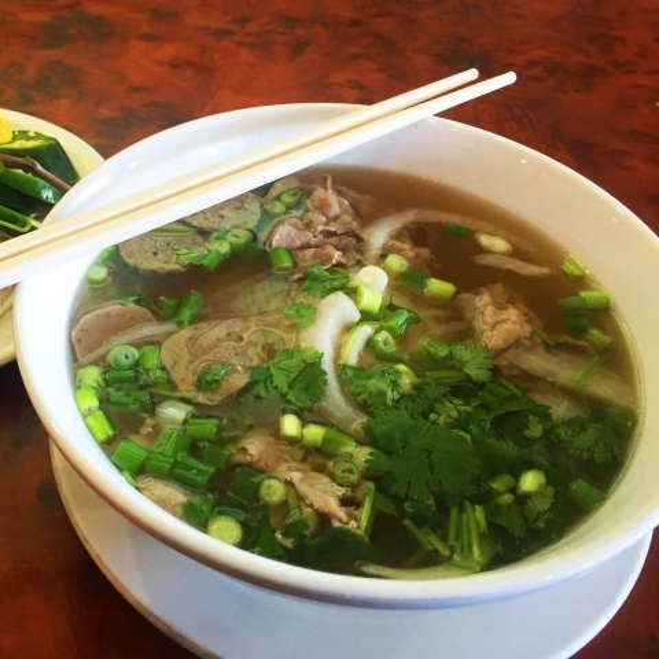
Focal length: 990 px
| measured depth of the cilantro leaf seen at x=588, y=438 | 30 cm |
| lens-to-chopped green onion seen at x=367, y=510 distance | 28 cm |
| measured depth of the surface at x=472, y=492 | 28 cm |
| the surface at x=518, y=224 camera depth | 37 cm |
| depth reading for the sliced meatball seen at x=106, y=326 | 32 cm |
| estimated depth of the surface at x=195, y=508 | 28 cm |
| camera-to-surface at x=209, y=191 distance | 29 cm |
| line length the sliced meatball seen at x=106, y=326 to the cilantro leaf seen at x=588, y=438 | 15 cm |
